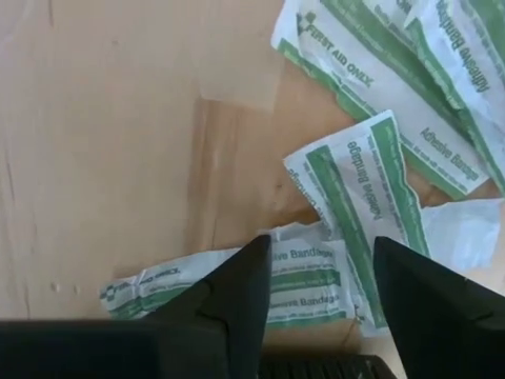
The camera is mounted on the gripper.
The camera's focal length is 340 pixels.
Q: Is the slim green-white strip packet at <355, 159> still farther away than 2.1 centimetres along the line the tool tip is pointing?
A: No
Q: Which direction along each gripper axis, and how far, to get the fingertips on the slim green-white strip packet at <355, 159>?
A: 0.9 centimetres to the right, 2.7 centimetres up and 0.9 centimetres forward
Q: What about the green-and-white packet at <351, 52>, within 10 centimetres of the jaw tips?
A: Yes
